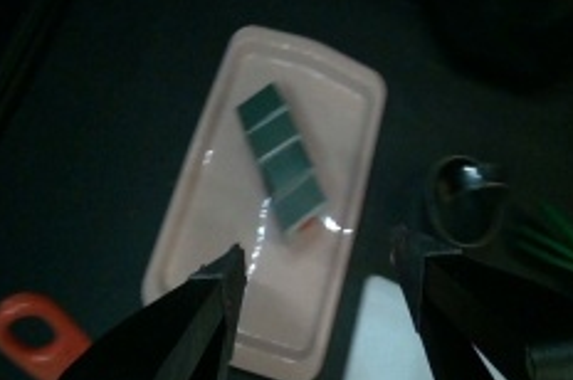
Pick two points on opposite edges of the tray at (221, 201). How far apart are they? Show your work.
True size ≈ 15.6 cm
Edge pixels: (181, 173), (355, 231)
Size in pixels = √((355 − 181)² + (231 − 173)²) = 183 px
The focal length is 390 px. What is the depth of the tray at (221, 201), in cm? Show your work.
Depth = focal length × true size / size in pixels = 390 × 15.6 / 183 = 33.2 cm
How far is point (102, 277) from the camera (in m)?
0.32
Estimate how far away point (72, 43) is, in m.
0.38
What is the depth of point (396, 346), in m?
0.30
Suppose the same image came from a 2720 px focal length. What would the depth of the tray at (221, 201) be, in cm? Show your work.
Depth = focal length × true size / size in pixels = 2720 × 15.6 / 183 = 231.9 cm
